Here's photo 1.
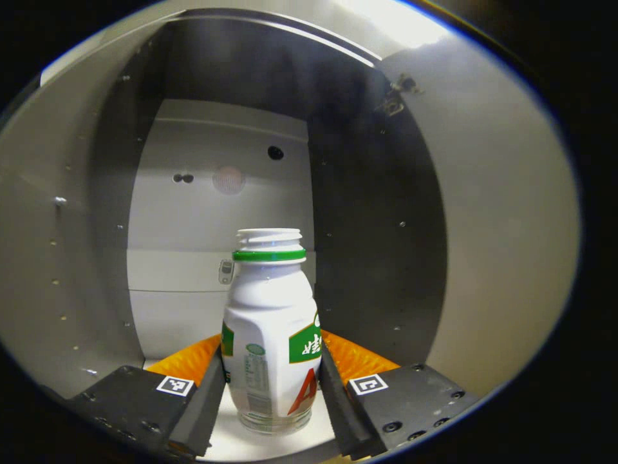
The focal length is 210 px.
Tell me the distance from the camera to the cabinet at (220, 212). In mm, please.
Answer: 335
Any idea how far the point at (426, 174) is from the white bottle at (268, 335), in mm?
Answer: 253
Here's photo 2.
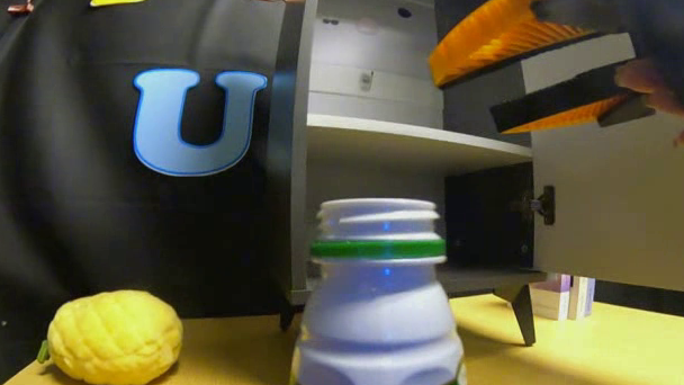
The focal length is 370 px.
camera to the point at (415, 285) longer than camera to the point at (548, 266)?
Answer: No
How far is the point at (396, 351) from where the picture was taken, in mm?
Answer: 84
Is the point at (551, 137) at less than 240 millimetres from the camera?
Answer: No
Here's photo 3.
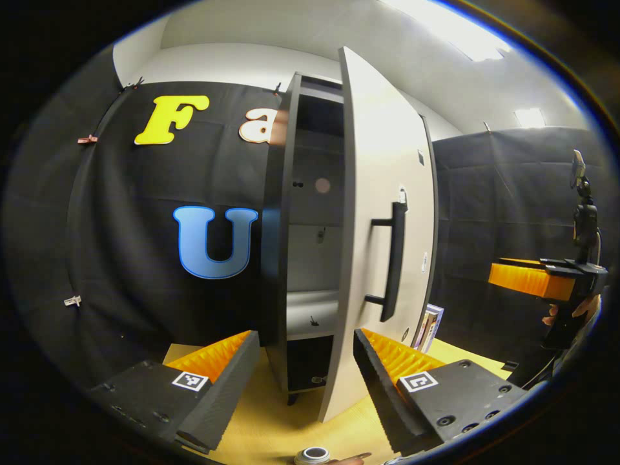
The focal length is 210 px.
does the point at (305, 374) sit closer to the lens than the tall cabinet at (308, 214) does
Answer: Yes
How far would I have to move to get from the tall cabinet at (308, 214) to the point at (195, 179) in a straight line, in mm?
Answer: 459
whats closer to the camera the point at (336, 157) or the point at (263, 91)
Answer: point at (336, 157)
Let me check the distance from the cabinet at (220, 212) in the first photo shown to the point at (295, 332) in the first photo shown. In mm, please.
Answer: 302
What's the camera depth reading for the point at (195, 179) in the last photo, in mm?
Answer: 676
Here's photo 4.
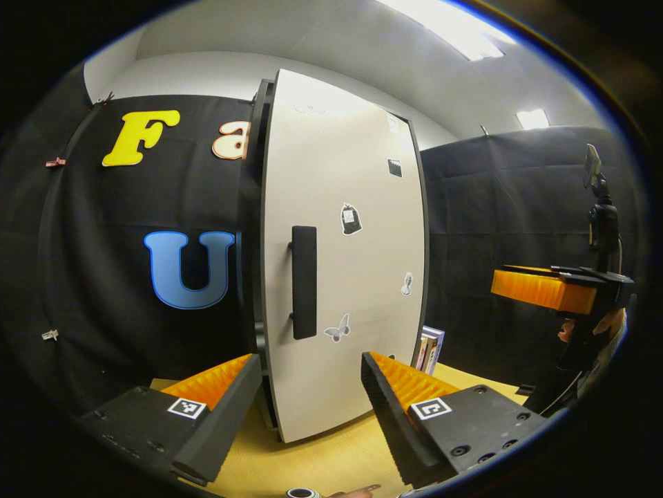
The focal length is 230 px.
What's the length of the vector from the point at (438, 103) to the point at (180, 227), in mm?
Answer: 2844
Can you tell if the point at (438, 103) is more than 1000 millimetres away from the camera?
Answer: Yes
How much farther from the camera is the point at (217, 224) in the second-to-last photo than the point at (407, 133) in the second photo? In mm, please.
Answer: 308
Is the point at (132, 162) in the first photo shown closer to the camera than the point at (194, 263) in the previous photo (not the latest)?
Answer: Yes
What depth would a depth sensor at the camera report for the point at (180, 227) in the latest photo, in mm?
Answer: 622
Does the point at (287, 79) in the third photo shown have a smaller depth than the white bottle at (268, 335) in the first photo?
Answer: No
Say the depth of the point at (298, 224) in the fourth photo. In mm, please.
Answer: 271
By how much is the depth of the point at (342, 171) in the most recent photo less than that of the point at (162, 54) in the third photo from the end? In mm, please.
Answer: 457
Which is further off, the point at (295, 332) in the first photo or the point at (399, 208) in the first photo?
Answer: point at (399, 208) in the first photo
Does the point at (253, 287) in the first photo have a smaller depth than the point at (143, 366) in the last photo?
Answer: Yes
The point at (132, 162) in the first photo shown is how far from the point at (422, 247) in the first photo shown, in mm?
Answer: 440
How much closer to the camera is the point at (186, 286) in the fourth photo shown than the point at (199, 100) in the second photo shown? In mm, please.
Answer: 166
